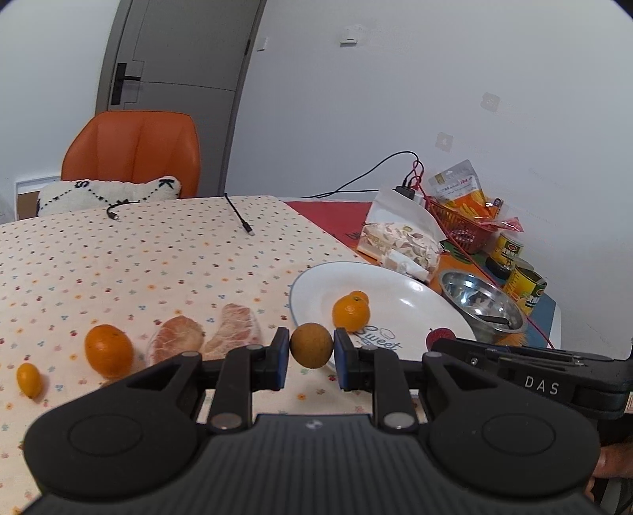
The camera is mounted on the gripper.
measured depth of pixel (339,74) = 1030mm.
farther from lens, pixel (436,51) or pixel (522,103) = Pixel (436,51).
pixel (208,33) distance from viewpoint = 1224mm.
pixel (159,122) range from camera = 765mm.
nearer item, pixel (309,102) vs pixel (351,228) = Pixel (351,228).
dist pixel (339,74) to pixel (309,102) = 202mm.
